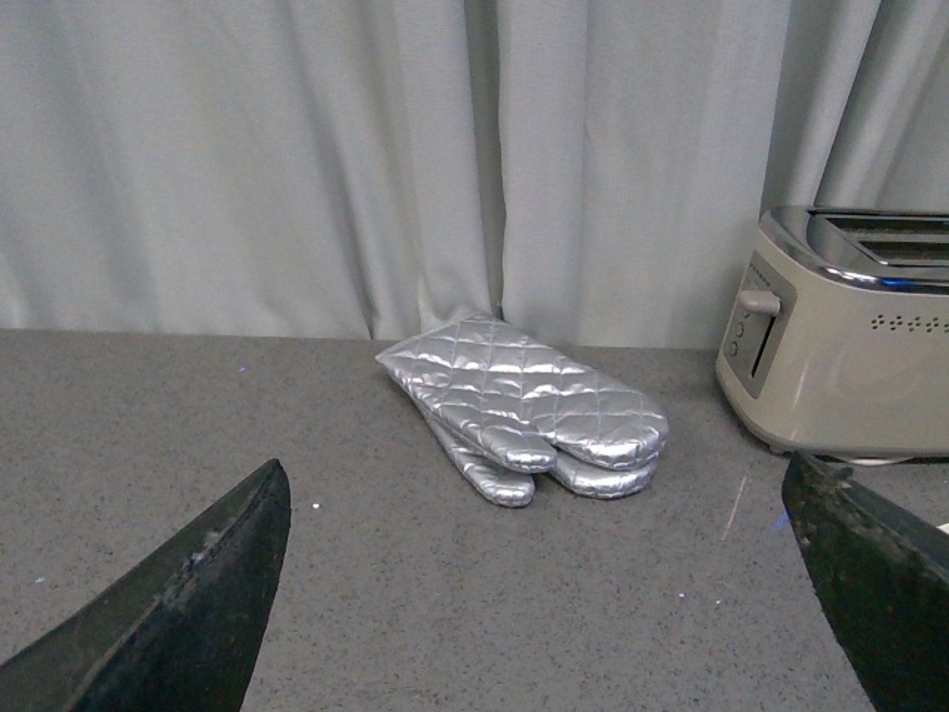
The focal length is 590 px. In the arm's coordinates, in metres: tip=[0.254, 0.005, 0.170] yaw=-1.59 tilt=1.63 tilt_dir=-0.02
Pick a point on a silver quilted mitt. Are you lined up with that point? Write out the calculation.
Silver quilted mitt: at (525, 408)
Going straight down, the gripper lands: below the picture
Error right in the picture ≈ 0.044 m
Error up in the picture ≈ 0.386 m
Picture right, in the arm's axes = (cos(yaw), sin(yaw)) = (cos(-1.59), sin(-1.59)) = (-0.019, -1.000)
Picture up, in the arm's axes = (-sin(yaw), cos(yaw)) = (1.000, -0.019)
Move = error right × picture right + error up × picture up = 0.044 × (-0.019, -1.000) + 0.386 × (1.000, -0.019) = (0.385, -0.051) m
Target = tip + move = (0.254, 0.005) + (0.385, -0.051) = (0.639, -0.046) m
Length of the move = √(0.385² + (-0.051)²) = 0.388 m
Lined up (within 0.02 m)? 0.388 ≥ 0.02, so no
